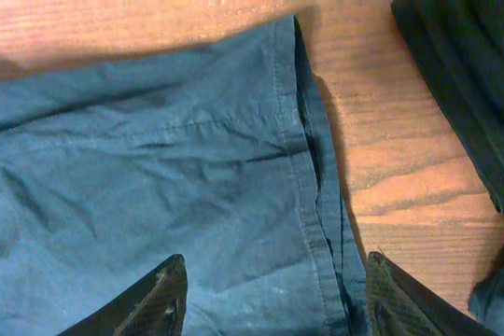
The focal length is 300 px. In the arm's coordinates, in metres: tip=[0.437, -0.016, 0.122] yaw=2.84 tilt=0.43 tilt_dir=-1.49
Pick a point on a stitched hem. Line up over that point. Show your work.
Stitched hem: at (303, 187)
Spot straight below the gripper: (304, 207)
Gap right in the picture: about -0.001 m
Gap up in the picture: about 0.016 m
Picture right, in the arm's axes = (cos(yaw), sin(yaw)) = (cos(2.84), sin(2.84)) = (-0.955, 0.297)
Picture up, in the arm's axes = (-sin(yaw), cos(yaw)) = (-0.297, -0.955)
Move = gap right * picture right + gap up * picture up = -0.001 * (-0.955, 0.297) + 0.016 * (-0.297, -0.955) = (-0.004, -0.016) m
New position = tip + move = (0.437, -0.016) + (-0.004, -0.016) = (0.433, -0.032) m
Length of the move = sqrt((-0.004)^2 + (-0.016)^2) = 0.016 m
Lined up before moving (within 0.02 m)? 0.016 < 0.02, so yes
